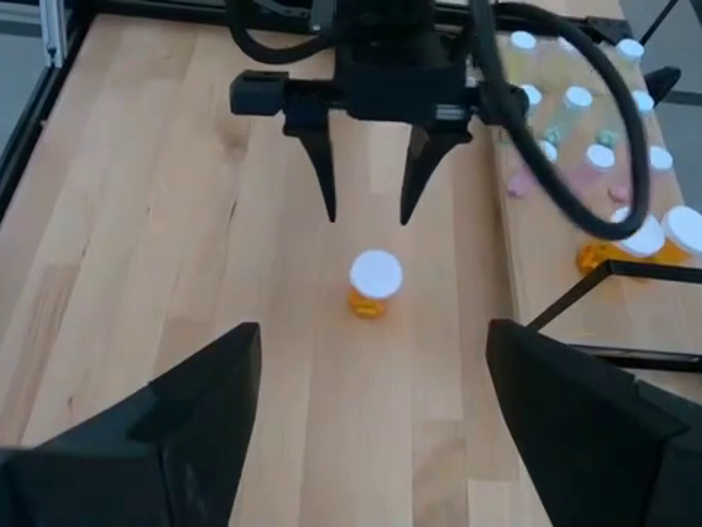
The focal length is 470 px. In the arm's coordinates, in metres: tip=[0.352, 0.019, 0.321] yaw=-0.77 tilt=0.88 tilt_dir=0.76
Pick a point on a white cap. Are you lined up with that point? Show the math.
White cap: pixel (375, 275)
Going straight down, the gripper lands at: (324, 475)
Error right in the image ≈ 0.038 m
Error up in the image ≈ 0.153 m
Image right, in the arm's axes = (cos(yaw), sin(yaw)) = (cos(-0.77), sin(-0.77)) = (0.718, -0.696)
Image up, in the arm's axes = (-sin(yaw), cos(yaw)) = (0.696, 0.718)
Move = error right × image right + error up × image up = 0.038 × (0.718, -0.696) + 0.153 × (0.696, 0.718) = (0.134, 0.083) m
New position = tip + move = (0.352, 0.019) + (0.134, 0.083) = (0.486, 0.102) m
Distance to move = √(0.134² + 0.083²) = 0.158 m
Lined up (within 0.02 m)? 0.158 ≥ 0.02, so no
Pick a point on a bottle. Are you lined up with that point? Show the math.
Bottle: pixel (642, 246)
Going straight down, the gripper lands at: (324, 475)
Error right in the image ≈ 0.258 m
Error up in the image ≈ 0.166 m
Image right, in the arm's axes = (cos(yaw), sin(yaw)) = (cos(-0.77), sin(-0.77)) = (0.718, -0.696)
Image up, in the arm's axes = (-sin(yaw), cos(yaw)) = (0.696, 0.718)
Move = error right × image right + error up × image up = 0.258 × (0.718, -0.696) + 0.166 × (0.696, 0.718) = (0.301, -0.060) m
New position = tip + move = (0.352, 0.019) + (0.301, -0.060) = (0.653, -0.041) m
Distance to move = √(0.301² + (-0.060)²) = 0.307 m
Lined up (within 0.02 m)? 0.307 ≥ 0.02, so no
